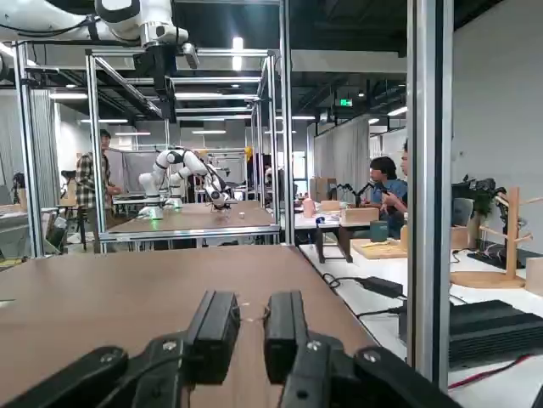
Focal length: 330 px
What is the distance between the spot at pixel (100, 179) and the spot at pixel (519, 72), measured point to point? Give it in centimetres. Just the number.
454.5

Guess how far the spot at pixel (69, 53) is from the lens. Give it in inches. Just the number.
196.7

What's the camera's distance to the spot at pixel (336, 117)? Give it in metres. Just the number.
6.477

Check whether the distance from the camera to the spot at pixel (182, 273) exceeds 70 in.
Nope

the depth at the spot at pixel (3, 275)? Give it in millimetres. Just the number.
1244

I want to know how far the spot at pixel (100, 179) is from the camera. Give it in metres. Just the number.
2.328

